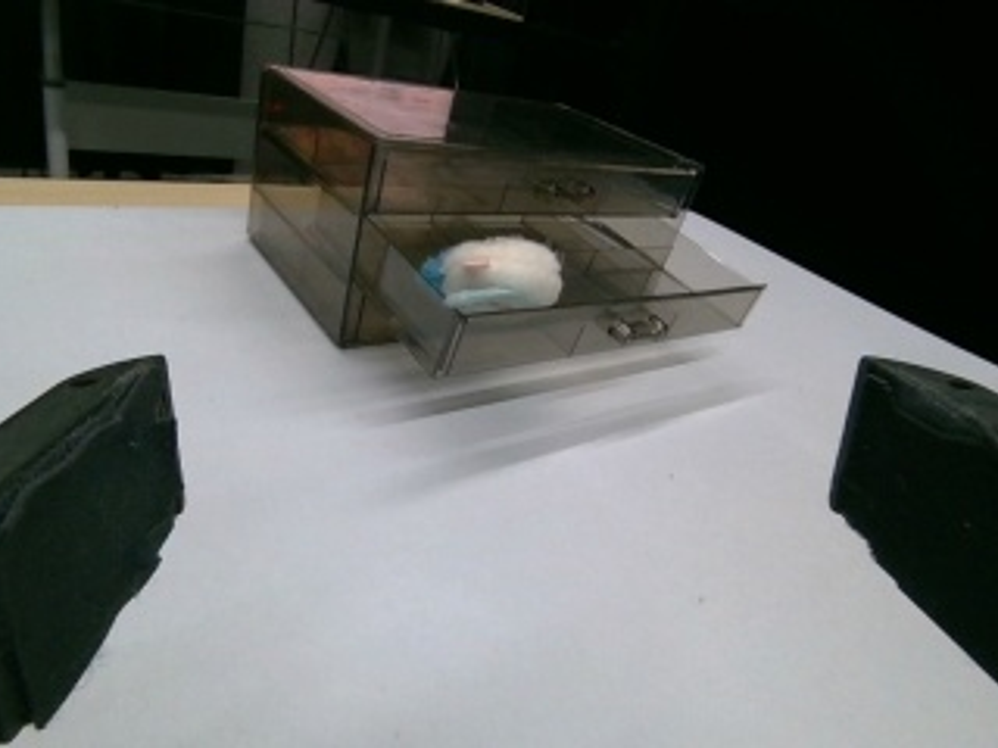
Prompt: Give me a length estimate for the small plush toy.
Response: The longest visible dimension of the small plush toy is 5.8 centimeters.

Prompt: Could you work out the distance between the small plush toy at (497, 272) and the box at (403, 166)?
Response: The 3D distance between the small plush toy at (497, 272) and the box at (403, 166) comes to 6.8 centimeters.

